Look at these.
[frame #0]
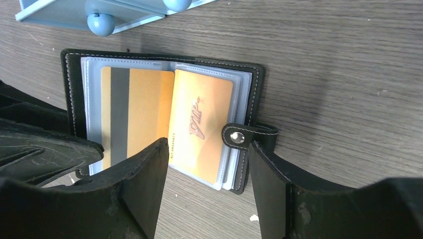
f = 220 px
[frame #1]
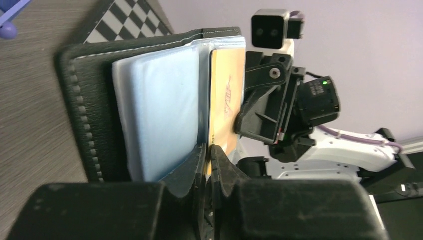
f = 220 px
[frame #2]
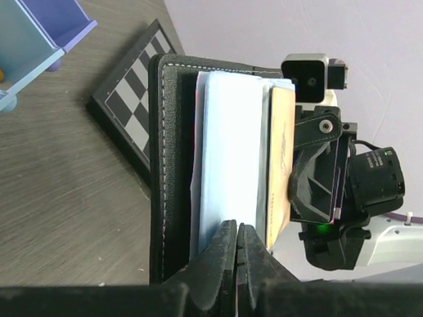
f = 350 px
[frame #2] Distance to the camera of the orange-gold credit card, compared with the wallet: farther.
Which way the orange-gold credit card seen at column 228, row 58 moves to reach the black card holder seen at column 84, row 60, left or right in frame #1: left.
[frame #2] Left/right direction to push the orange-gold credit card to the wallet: left.
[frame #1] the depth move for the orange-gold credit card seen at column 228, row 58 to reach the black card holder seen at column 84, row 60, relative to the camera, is closer
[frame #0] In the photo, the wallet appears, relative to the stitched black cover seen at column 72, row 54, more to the right.
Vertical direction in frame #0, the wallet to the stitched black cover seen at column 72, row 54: up.
